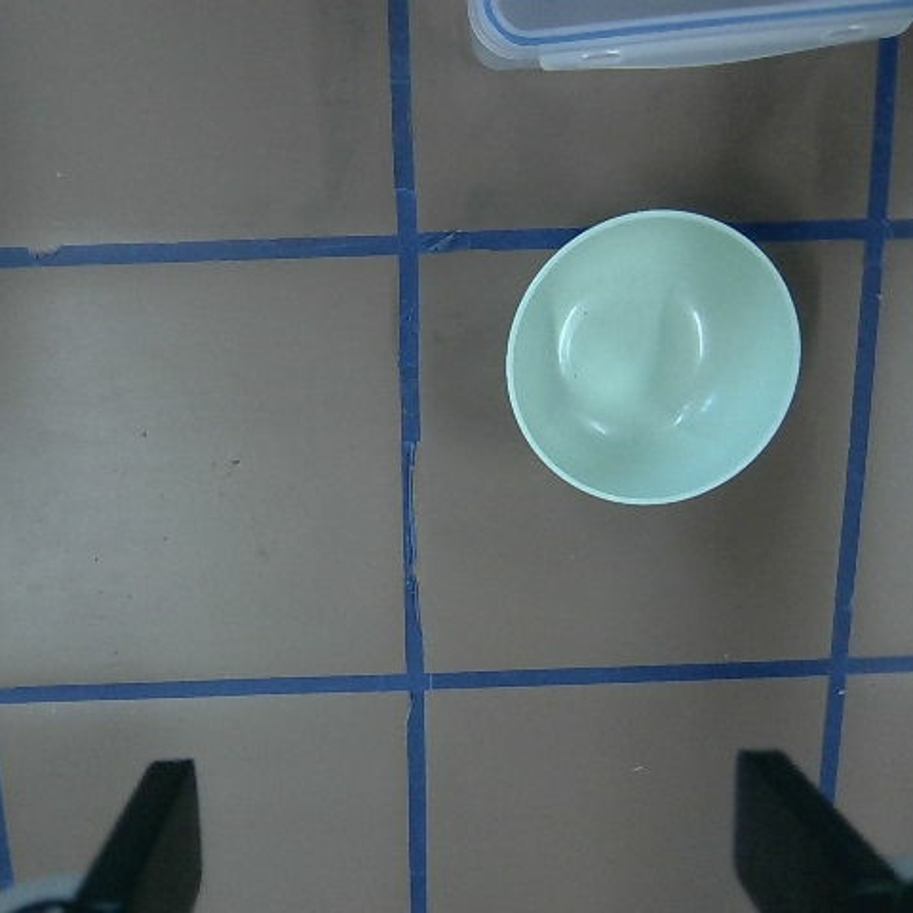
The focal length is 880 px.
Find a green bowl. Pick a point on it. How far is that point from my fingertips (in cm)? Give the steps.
Where the fingertips would meet: pixel (460, 775), depth ≈ 16.0 cm
Green bowl: pixel (655, 347), depth ≈ 45.2 cm
Forward = object depth - fingertip depth = 45.2 - 16.0 = 29.2 cm
Right of the fingertips ≈ 12.1 cm
Down from the fingertips ≈ -11.4 cm
Total distance = sqrt(forward^2 + right^2 + down^2) = sqrt(29.2^2 + 12.1^2 + (-11.4)^2) = 33.6 cm
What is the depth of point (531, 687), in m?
0.498
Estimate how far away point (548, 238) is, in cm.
44.6
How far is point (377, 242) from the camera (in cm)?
44.5
